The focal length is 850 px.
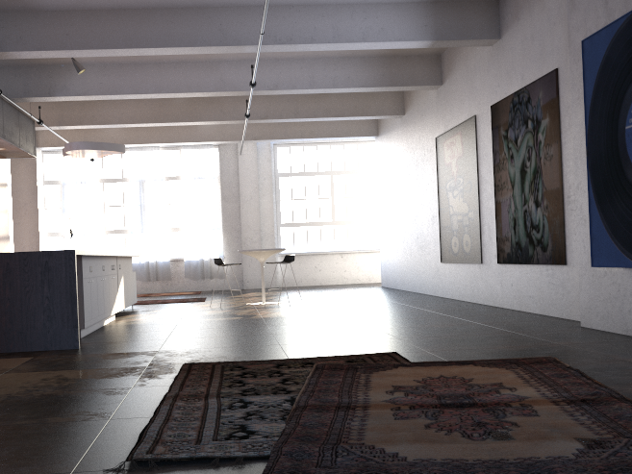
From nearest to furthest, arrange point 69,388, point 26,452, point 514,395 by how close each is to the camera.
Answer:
point 26,452
point 514,395
point 69,388

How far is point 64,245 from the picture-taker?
21.4 m

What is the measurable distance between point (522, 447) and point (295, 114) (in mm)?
13731

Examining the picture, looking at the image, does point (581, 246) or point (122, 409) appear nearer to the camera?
point (122, 409)

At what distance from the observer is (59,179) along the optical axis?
71.0ft

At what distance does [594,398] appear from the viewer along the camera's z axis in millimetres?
4250

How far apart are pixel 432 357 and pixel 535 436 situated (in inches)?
116

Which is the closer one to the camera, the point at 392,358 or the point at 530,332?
the point at 392,358

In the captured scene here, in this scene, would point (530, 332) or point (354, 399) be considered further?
point (530, 332)

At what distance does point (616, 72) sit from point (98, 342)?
18.2 ft

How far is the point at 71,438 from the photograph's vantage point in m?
3.91

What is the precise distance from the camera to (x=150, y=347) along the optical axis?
7.98 m

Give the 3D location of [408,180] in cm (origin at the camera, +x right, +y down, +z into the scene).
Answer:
(180, -110, 1673)

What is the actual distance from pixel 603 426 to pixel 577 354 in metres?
2.70

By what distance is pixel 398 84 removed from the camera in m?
13.9

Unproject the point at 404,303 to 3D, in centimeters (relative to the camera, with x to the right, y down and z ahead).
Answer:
(136, 103, 1319)

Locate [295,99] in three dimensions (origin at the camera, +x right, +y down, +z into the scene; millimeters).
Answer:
(-399, -2669, 16594)

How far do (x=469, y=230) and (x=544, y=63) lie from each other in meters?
3.59

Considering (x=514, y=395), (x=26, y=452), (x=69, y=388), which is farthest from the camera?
(x=69, y=388)

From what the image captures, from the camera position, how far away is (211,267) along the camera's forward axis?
21803mm

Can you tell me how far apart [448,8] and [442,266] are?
4811 millimetres

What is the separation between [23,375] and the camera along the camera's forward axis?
6.29 metres

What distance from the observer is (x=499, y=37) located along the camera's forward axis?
11.1 meters
